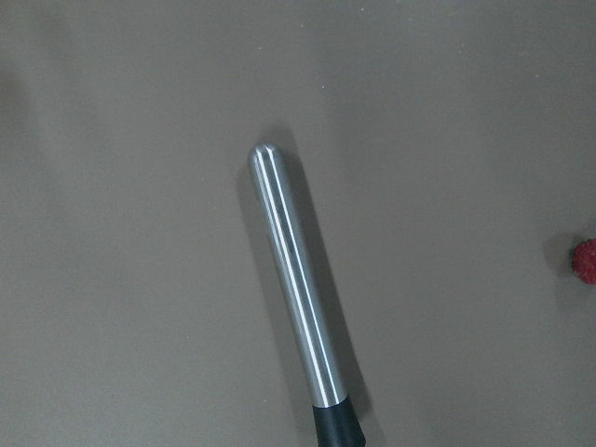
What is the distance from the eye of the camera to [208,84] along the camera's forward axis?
0.29 metres

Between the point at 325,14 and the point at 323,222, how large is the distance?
0.461 ft

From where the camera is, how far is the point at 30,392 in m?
0.29

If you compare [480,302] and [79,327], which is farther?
[480,302]

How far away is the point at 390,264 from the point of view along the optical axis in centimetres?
30.3

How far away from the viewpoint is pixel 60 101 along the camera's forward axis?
0.919 feet

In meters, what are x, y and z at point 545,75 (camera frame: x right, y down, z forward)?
(0.176, -0.107, 0.308)

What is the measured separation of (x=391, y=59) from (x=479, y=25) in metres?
0.07

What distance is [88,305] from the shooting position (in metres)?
0.29

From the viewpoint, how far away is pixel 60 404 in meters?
0.29

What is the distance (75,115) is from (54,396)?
186 mm

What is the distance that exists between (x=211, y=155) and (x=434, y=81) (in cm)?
16.2

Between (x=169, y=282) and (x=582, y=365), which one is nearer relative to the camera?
(x=169, y=282)

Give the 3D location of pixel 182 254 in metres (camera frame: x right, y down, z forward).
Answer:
(-0.078, 0.019, 0.291)

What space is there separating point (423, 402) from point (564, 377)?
4.27 inches

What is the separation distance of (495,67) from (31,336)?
1.199 feet

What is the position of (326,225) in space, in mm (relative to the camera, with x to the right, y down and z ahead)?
(19, 0, 299)

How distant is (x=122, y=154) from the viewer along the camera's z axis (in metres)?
0.28

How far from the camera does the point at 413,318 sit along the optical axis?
30.6 centimetres

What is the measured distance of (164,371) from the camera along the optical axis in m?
0.29
